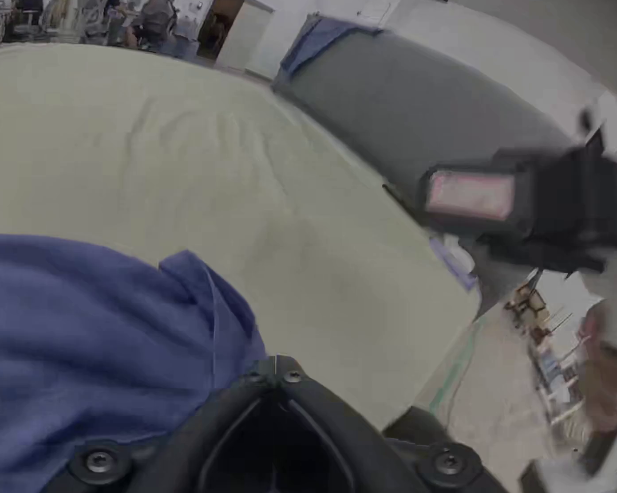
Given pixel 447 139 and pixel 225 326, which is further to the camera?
pixel 447 139

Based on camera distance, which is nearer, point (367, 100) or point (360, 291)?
point (360, 291)

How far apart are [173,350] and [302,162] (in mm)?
465

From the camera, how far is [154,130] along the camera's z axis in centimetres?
30.7

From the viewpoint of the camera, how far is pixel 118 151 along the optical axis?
9.11 inches

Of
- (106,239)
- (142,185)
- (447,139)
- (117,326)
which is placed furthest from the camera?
(447,139)

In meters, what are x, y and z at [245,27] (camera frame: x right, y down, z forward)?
(-1.413, -5.784, 4.859)

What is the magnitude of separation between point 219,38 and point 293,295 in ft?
24.871

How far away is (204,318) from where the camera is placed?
0.427 ft

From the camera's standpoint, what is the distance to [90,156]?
7.81 inches

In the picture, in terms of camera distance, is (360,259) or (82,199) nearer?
(82,199)

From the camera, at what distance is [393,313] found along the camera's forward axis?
304 millimetres

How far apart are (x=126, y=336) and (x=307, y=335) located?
14.6 centimetres

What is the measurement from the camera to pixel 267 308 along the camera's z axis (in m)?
0.206

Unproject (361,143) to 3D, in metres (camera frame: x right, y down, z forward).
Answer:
(0.200, -0.373, 0.871)

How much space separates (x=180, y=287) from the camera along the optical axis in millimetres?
132

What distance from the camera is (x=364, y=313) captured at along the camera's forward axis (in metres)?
0.272

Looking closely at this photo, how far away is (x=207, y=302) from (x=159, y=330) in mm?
32

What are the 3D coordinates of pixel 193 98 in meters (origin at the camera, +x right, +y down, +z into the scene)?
(-0.267, -0.362, 0.499)

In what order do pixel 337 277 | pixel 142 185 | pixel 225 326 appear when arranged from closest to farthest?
pixel 225 326 → pixel 142 185 → pixel 337 277

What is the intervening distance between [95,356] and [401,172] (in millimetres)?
853

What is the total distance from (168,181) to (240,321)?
19.5cm

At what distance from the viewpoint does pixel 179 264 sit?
141mm
